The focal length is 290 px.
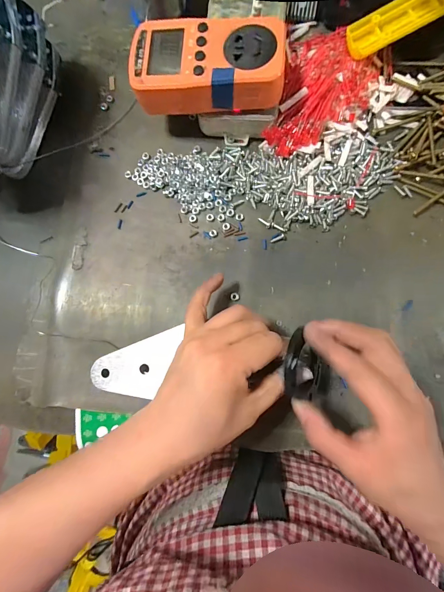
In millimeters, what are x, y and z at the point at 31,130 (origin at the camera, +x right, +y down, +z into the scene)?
(-189, -165, 293)

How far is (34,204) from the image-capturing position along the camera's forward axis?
12.10 inches

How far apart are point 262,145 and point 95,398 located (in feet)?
0.934

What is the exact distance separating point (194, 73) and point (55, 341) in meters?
0.260

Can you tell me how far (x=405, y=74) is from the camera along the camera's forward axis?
294mm

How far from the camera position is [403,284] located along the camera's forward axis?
0.864ft

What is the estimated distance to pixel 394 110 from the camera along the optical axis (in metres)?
0.285

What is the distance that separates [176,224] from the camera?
0.942ft

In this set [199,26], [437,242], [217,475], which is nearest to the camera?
[199,26]

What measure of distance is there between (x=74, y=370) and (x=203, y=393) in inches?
6.04

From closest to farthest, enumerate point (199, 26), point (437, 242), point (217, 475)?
point (199, 26) < point (437, 242) < point (217, 475)

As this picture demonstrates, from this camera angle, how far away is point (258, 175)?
28.1cm

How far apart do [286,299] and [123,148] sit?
226 mm

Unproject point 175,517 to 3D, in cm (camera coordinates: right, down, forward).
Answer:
(-4.4, 21.1, 28.0)

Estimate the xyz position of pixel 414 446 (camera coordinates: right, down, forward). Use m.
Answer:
(0.109, 0.085, 0.167)

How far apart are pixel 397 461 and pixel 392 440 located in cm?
1.2

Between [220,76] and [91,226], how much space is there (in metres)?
0.176

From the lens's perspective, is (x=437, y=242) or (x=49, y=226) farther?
(x=49, y=226)

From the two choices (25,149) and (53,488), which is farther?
(25,149)

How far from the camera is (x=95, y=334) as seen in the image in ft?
0.890

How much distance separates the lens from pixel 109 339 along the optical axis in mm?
271

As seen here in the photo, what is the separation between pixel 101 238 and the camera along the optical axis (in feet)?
0.955
